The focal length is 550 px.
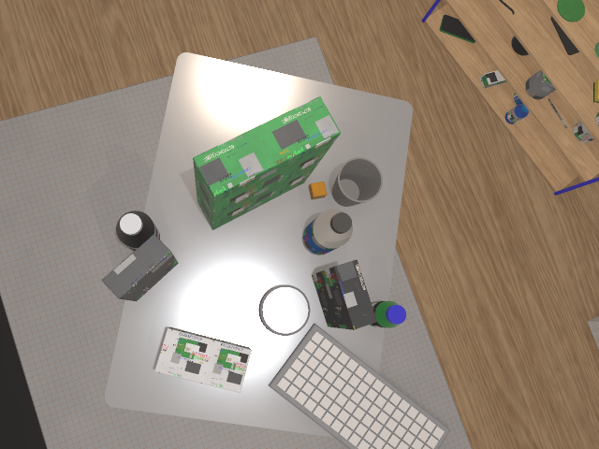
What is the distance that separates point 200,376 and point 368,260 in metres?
0.355

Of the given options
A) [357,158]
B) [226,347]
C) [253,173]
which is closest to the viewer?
[253,173]

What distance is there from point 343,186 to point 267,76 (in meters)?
0.249

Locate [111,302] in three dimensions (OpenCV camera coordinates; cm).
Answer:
(-31.1, 13.0, 91.4)

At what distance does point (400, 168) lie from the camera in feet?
3.387

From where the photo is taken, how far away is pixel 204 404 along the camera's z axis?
912 mm

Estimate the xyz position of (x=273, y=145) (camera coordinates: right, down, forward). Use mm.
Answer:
(-33, -100, 701)

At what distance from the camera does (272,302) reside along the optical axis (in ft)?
3.022

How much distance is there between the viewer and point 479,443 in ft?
6.158

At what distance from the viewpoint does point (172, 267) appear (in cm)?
91.8

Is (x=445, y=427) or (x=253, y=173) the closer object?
(x=253, y=173)

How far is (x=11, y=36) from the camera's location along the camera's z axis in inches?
72.37

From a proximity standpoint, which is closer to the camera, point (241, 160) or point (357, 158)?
point (241, 160)

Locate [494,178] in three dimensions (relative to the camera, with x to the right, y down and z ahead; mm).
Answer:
(722, -171, 2041)

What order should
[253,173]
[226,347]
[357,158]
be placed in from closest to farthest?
[253,173] → [226,347] → [357,158]

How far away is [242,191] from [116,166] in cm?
31.8

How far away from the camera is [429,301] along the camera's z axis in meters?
1.927

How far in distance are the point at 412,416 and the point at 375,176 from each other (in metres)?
0.417

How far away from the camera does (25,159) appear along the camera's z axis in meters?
0.928

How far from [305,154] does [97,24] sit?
1.476 meters

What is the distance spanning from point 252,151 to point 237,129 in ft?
1.028

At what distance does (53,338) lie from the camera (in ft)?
2.925
